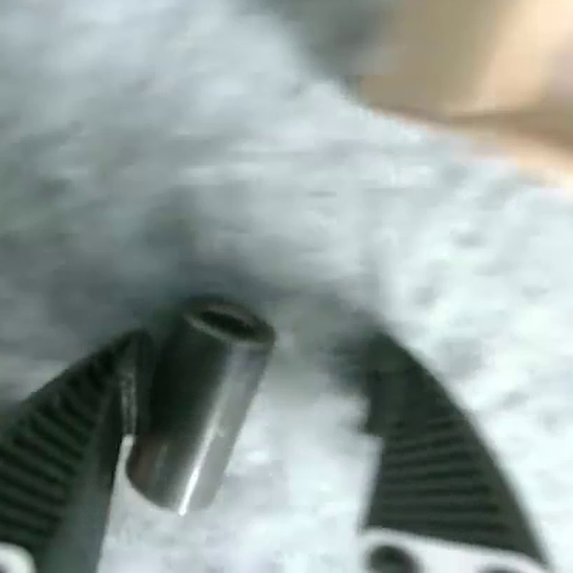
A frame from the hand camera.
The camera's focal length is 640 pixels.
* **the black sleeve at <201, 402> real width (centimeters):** 1.7
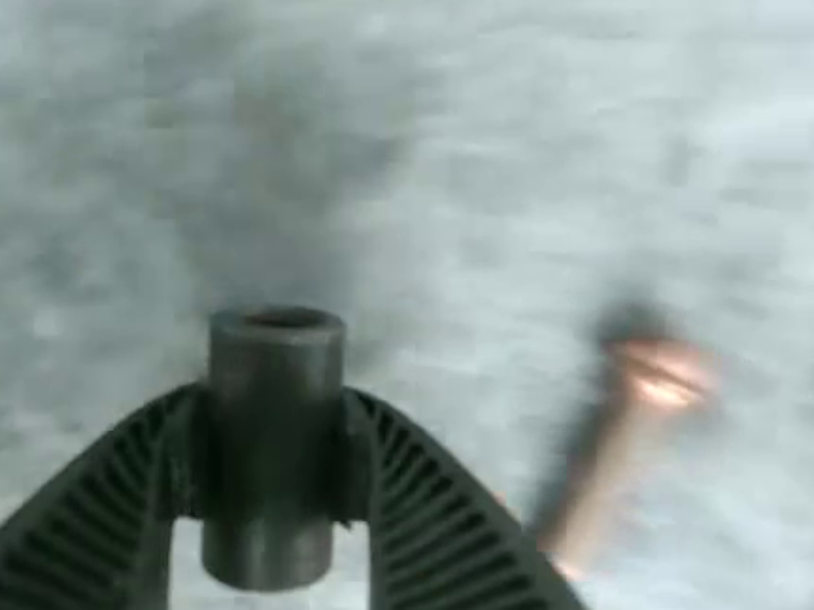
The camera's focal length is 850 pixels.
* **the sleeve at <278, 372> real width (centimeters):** 1.8
